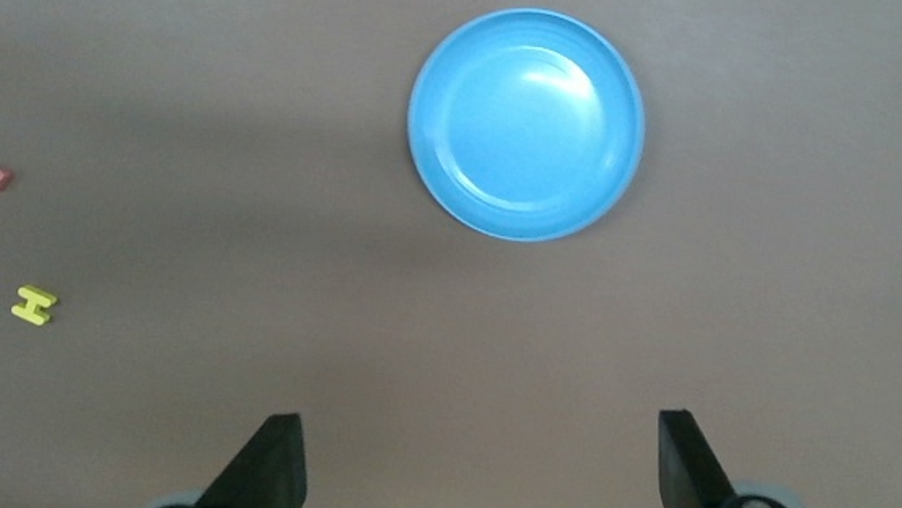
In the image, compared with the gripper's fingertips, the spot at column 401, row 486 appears lower.
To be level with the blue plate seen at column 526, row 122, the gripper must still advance 0.40 m.
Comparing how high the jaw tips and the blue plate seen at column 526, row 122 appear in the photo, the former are lower.
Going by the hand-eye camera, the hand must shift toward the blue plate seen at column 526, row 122 up.
